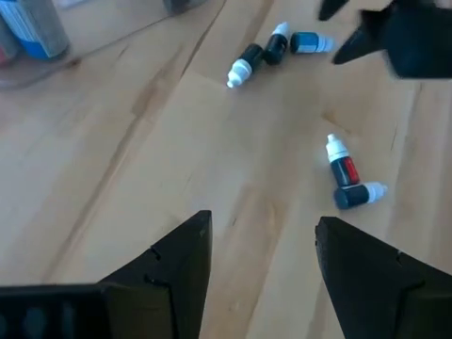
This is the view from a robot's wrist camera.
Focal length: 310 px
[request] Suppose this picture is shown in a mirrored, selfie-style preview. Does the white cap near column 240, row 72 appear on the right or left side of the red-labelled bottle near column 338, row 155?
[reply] right
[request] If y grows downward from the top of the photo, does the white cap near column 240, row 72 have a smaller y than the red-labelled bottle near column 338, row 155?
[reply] yes
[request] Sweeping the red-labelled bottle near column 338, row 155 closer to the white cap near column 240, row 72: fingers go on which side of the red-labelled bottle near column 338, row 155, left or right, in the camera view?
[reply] right
